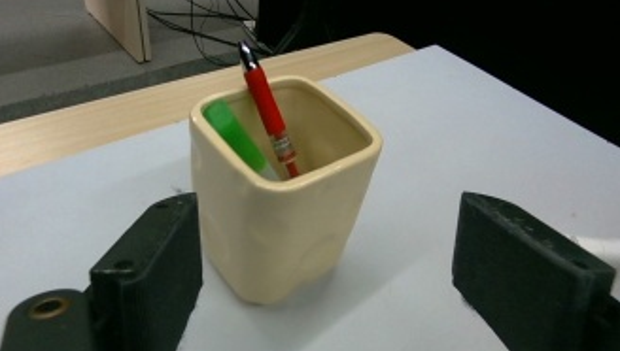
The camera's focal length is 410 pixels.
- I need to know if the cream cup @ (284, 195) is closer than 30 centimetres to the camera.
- yes
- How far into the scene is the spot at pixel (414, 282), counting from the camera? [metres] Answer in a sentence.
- From the lens, the spot at pixel (414, 282) is about 0.293 metres away.
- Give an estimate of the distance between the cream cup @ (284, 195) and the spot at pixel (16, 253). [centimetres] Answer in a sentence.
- The Euclidean distance from the cream cup @ (284, 195) to the spot at pixel (16, 253) measures 20.0 centimetres.
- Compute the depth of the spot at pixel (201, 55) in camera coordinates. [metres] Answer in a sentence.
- The range from the camera to the spot at pixel (201, 55) is 1.804 metres.
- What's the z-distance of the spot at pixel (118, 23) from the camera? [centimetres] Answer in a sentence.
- From where the picture was taken, the spot at pixel (118, 23) is about 168.5 centimetres away.
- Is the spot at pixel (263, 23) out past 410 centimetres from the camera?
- no
